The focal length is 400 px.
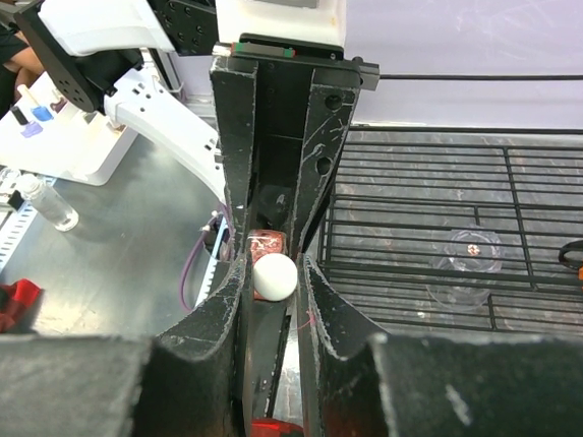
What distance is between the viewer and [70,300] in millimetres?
583

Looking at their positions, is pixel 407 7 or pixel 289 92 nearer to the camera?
pixel 289 92

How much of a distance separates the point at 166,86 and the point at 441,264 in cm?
59.7

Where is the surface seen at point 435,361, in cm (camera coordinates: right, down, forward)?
(1.2, 1.2, 3.4)

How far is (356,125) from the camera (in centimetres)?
75.3

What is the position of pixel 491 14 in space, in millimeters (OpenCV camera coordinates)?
(295, -301, 581)

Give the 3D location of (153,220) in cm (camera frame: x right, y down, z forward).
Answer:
(-22.8, 0.2, 64.9)

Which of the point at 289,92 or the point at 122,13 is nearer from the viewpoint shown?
the point at 289,92

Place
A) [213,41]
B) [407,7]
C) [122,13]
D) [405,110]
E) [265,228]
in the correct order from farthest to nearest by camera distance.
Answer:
1. [405,110]
2. [407,7]
3. [122,13]
4. [213,41]
5. [265,228]

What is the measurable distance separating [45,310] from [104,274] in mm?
95

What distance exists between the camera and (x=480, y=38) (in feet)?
2.012

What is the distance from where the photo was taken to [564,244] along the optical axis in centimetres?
56.0

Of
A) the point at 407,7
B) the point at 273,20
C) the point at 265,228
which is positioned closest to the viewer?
the point at 273,20

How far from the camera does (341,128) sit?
0.609ft

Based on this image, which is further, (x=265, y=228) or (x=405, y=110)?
(x=405, y=110)

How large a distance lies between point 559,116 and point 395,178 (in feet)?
1.090

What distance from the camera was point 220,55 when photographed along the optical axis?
0.178 meters

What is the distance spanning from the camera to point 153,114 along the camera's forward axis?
0.457 metres

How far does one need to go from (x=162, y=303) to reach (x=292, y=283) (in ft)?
1.593

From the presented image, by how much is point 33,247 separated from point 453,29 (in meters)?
0.756

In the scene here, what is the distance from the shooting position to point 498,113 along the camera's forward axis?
2.379 ft

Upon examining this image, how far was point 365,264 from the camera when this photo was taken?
0.568 m

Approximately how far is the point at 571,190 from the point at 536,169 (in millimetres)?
58
